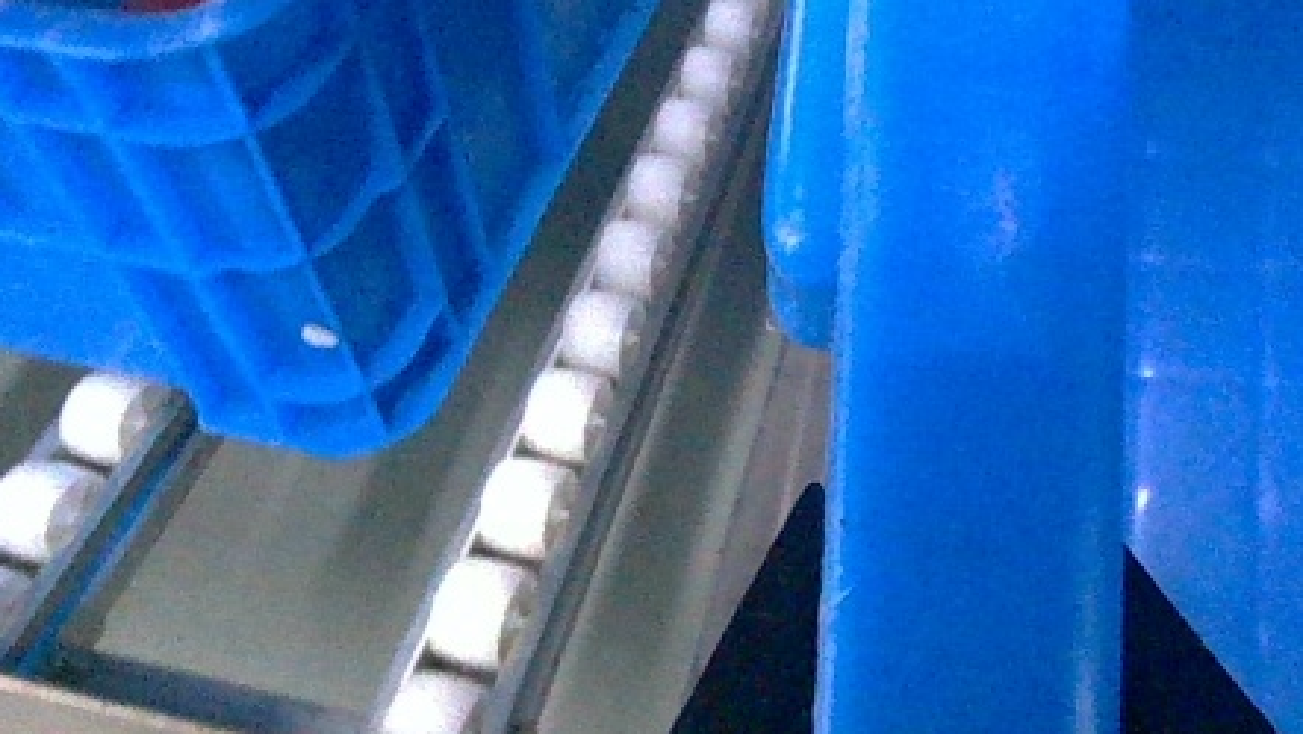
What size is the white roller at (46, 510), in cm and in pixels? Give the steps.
Real span ≈ 2.8 cm
Edge pixels: (2, 481), (78, 532)
Span in the image = √((78 - 2)² + (532 - 481)²) = 92 px
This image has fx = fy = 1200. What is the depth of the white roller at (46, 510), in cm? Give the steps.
Depth = focal length × real span / span in the image = 1200 × 2.8 / 92 = 36.5 cm
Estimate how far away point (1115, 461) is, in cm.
6.4
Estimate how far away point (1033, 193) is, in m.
0.066
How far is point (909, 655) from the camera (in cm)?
6.3
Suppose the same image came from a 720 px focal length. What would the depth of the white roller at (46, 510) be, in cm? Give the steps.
Depth = focal length × real span / span in the image = 720 × 2.8 / 92 = 21.9 cm
